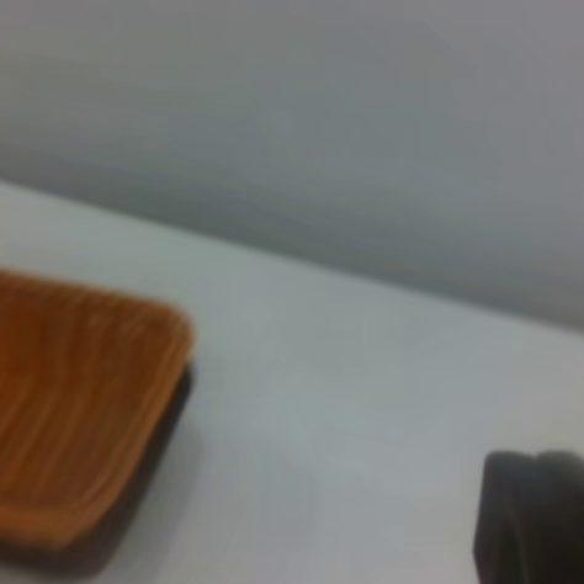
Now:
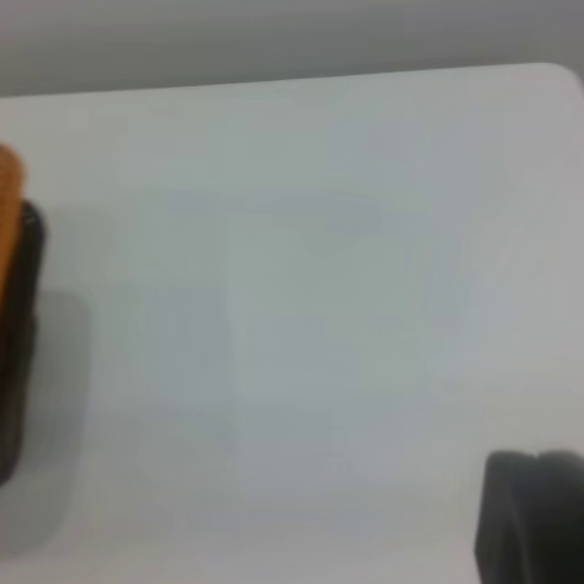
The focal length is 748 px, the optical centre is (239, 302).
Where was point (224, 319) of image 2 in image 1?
[306, 508]
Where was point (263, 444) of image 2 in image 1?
out of view
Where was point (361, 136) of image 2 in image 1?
[483, 378]
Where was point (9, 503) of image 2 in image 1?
out of view
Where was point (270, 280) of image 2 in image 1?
[358, 486]
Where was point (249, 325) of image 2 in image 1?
[326, 522]
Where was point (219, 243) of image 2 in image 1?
[325, 433]
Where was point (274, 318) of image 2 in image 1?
[349, 524]
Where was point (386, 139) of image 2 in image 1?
[504, 390]
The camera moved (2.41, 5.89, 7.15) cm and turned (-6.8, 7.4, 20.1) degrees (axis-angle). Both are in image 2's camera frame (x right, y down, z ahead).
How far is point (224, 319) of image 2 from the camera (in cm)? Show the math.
Same point in image 1: (306, 508)
Lens distortion: small
With the camera's turn undone = (306, 508) rotated by (6.8, -7.4, -20.1) degrees = (260, 398)
Disparity in y = 398 − 319 = 79 px
Pixels from centre = 398 − 302 = 96 px
Depth = (focal length × move down − pixels from centre × move ahead) / disparity = (748 × 5.89 − 96 × 7.15) / 79 = (4405.72 − 686.4) / 79 = 3719.32 / 79 = 47.1 cm
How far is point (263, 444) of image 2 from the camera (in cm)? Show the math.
Same point in image 1: out of view, so can't triangulate
Depth ≈ 42.0 cm
